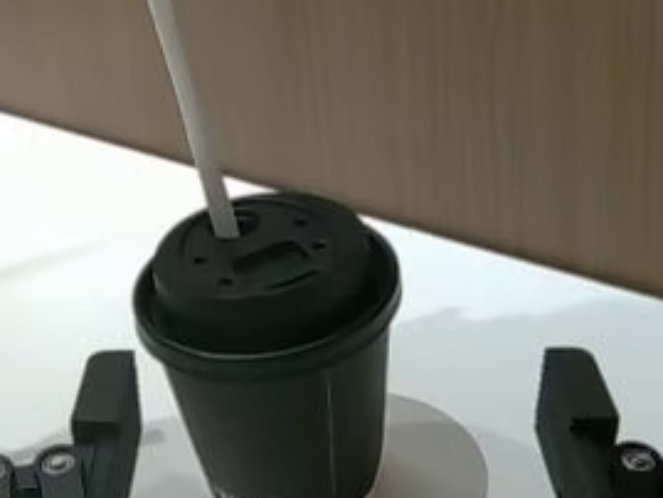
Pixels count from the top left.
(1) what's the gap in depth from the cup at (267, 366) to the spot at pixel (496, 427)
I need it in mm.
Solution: 104 millimeters
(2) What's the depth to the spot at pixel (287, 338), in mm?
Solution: 297 millimeters
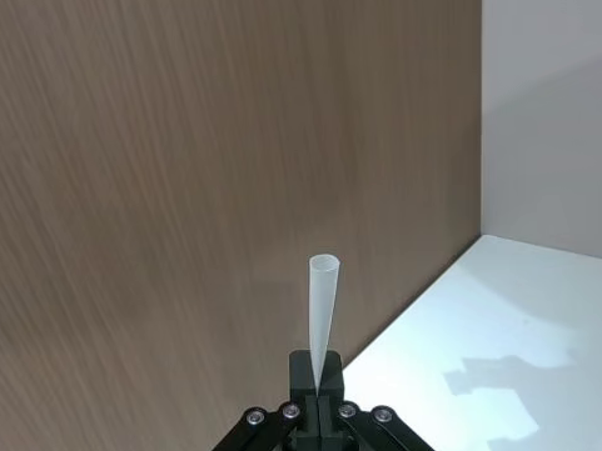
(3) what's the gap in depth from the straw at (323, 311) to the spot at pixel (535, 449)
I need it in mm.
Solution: 270 millimeters
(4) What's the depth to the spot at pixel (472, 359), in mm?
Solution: 539 millimeters
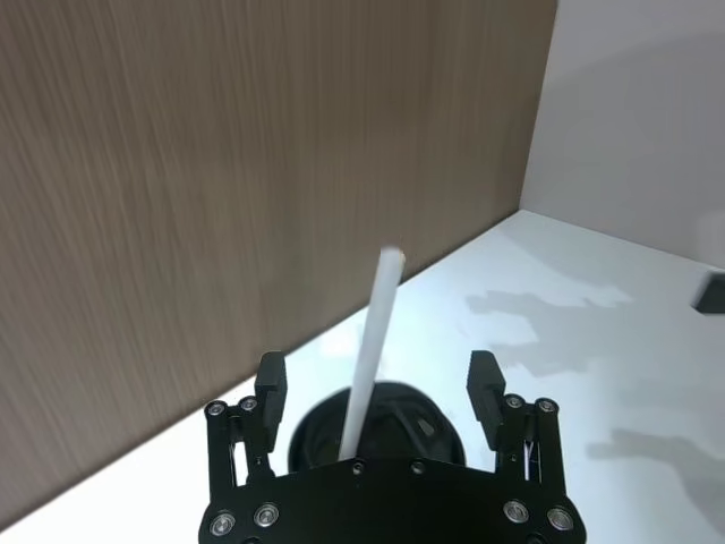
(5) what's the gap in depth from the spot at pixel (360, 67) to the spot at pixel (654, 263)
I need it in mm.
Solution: 238 millimeters
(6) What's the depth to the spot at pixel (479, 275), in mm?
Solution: 567 millimeters
